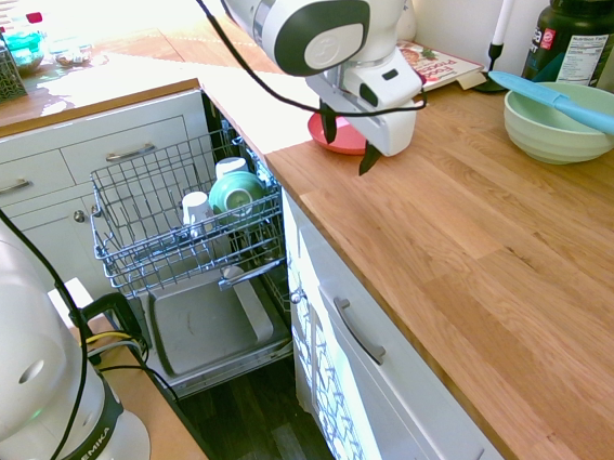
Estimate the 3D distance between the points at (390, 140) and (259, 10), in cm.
23.1
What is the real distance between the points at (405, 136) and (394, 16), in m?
0.15
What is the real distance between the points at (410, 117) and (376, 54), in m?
0.09
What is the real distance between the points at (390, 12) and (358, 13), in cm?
5.3
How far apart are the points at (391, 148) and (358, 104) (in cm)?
7.7
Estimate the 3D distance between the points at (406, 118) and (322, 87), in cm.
15.6
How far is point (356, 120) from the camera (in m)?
0.60
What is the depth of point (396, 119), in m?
0.52
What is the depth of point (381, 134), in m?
0.56
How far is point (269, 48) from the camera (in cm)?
45.0
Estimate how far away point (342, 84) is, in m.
0.54
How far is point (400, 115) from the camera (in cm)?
52.2
